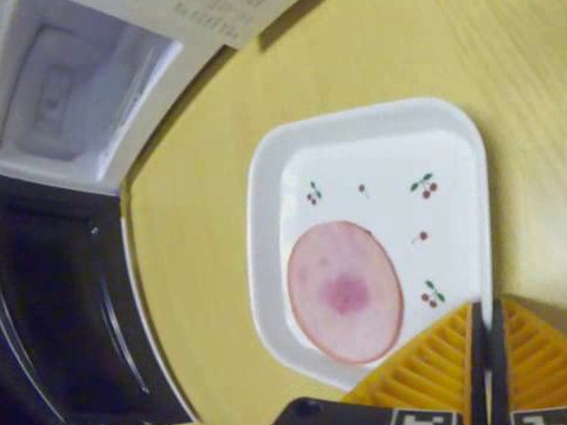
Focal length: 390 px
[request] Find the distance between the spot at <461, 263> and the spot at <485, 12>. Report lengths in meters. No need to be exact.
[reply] The distance is about 0.14 meters.
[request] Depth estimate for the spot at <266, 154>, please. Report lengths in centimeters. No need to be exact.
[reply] It's roughly 23 centimeters from the lens.
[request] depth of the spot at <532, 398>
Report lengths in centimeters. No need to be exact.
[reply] 7 centimeters from the camera.
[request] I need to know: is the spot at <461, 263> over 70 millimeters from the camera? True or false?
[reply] true
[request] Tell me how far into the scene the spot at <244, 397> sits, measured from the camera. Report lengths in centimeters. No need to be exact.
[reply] Estimated at 29 centimeters.
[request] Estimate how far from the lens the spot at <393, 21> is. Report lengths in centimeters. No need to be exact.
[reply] Its depth is about 18 centimeters.
